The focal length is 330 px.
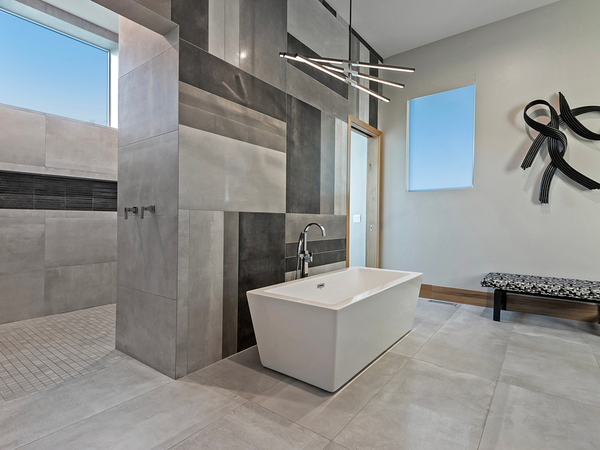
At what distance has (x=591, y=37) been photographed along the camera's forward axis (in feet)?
10.6

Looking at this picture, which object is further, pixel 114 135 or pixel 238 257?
pixel 114 135

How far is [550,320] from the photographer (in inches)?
129

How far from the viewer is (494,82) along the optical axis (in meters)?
3.76

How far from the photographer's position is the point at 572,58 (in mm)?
3309

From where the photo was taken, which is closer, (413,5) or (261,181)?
(261,181)

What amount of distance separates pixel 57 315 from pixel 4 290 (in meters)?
0.52

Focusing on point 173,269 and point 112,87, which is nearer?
point 173,269

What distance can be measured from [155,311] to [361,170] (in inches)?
134

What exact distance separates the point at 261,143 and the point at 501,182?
2.80m

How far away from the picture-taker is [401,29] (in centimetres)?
395

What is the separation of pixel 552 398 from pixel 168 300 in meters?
2.30

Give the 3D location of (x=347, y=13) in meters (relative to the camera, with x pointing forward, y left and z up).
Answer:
(3.67, -0.53, 2.33)

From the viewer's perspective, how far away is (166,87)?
6.96 feet

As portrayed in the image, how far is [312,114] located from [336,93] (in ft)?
1.88

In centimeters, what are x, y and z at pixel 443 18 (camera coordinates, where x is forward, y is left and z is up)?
(370, -161, 232)

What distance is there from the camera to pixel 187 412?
1.71 meters

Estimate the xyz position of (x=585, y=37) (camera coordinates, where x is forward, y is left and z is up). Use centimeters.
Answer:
(324, -285, 187)

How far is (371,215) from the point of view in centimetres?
463

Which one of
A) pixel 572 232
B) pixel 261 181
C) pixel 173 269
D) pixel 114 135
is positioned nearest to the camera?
pixel 173 269

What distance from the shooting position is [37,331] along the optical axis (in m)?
3.04

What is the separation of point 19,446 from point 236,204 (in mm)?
1628

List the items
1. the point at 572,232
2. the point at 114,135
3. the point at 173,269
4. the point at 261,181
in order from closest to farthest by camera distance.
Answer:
1. the point at 173,269
2. the point at 261,181
3. the point at 572,232
4. the point at 114,135
